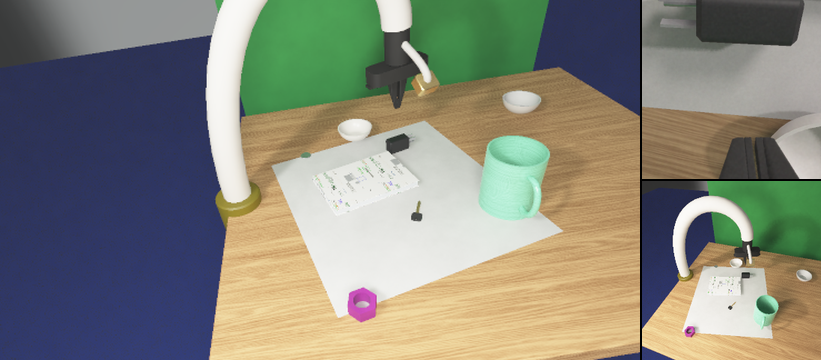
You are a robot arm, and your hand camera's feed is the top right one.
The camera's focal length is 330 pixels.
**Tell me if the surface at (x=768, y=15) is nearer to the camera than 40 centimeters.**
Yep.

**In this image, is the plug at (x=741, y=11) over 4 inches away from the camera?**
Yep.

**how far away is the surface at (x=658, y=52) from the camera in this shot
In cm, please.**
It's roughly 19.3 centimeters from the lens.

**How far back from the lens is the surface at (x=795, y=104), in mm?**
Somewhere near 216 millimeters.

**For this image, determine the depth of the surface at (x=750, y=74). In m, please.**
Depth: 0.202 meters.

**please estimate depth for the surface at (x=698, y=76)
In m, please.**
The depth is 0.203 meters.

